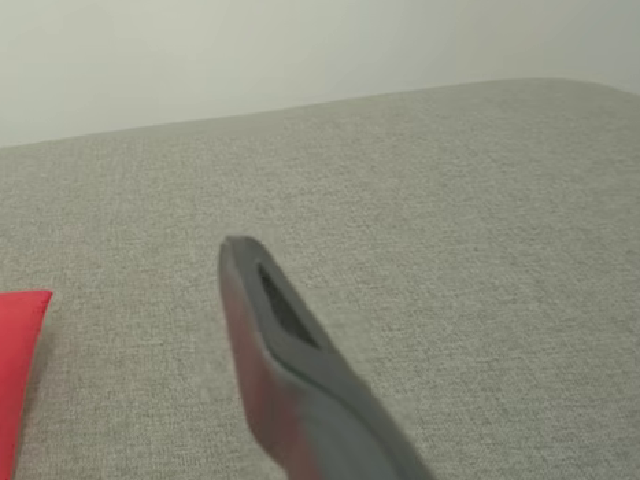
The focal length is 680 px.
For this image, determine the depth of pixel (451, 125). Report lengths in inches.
17.4 in
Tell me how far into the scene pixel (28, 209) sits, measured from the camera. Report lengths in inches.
13.5 in
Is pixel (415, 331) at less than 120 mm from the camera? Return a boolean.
False
